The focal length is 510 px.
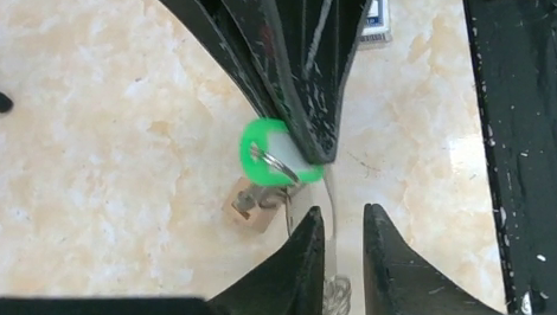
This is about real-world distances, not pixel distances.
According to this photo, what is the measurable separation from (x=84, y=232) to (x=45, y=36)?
0.218m

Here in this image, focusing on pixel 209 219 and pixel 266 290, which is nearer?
pixel 266 290

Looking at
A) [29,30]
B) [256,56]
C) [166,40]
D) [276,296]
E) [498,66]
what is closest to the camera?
[276,296]

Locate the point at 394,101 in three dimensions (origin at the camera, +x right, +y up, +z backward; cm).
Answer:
(9.6, 4.7, -41.5)

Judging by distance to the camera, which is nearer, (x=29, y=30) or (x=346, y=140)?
(x=346, y=140)

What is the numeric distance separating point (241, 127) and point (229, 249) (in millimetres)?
104

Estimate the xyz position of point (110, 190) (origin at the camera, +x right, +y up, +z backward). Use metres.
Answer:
(-0.144, -0.028, -0.469)

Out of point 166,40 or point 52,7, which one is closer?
point 166,40

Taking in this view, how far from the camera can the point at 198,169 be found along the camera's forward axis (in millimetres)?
449

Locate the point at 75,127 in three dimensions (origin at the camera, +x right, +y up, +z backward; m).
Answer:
(-0.186, 0.028, -0.502)

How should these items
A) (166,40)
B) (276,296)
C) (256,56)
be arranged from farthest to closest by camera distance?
1. (166,40)
2. (256,56)
3. (276,296)

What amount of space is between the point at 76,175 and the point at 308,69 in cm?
37.2

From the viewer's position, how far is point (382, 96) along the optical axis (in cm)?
41.9

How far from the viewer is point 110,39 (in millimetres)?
523

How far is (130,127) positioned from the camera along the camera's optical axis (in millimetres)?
483

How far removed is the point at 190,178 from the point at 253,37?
310 millimetres

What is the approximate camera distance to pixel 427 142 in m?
0.396

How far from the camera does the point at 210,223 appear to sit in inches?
16.94

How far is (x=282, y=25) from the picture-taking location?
0.157 m

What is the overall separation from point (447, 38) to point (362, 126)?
0.105m

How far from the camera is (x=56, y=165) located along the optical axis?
0.495m

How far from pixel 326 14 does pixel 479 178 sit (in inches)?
10.19

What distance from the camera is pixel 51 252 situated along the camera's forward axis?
1.532ft
